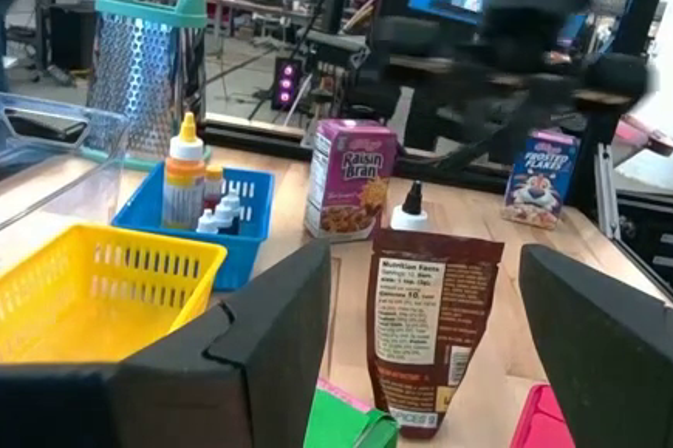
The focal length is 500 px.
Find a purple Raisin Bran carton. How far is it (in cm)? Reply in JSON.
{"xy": [355, 149], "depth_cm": 53.0}
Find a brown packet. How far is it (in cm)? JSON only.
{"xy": [433, 271], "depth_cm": 29.0}
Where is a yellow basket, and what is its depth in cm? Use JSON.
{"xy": [110, 286], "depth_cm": 35.9}
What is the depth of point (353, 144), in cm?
52.7
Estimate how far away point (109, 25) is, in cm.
57.3
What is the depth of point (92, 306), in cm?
35.4
